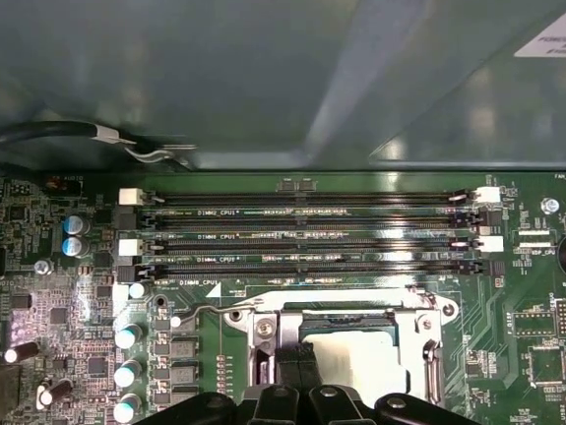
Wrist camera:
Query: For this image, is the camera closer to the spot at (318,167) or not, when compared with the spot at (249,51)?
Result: Nope
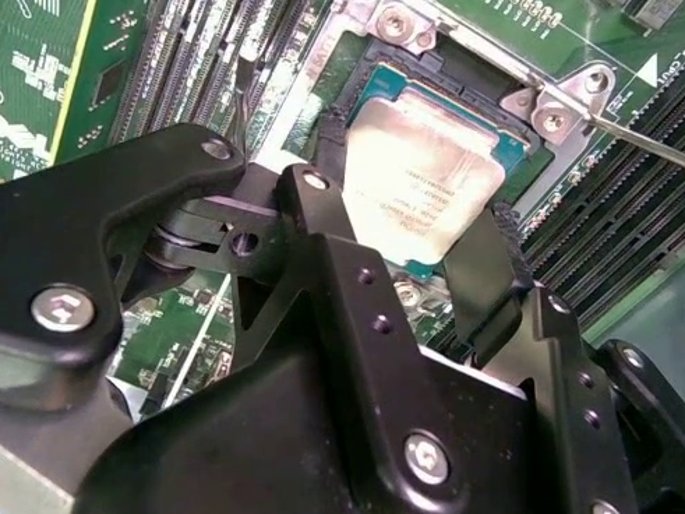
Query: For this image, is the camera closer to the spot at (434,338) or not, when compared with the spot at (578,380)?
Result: Nope
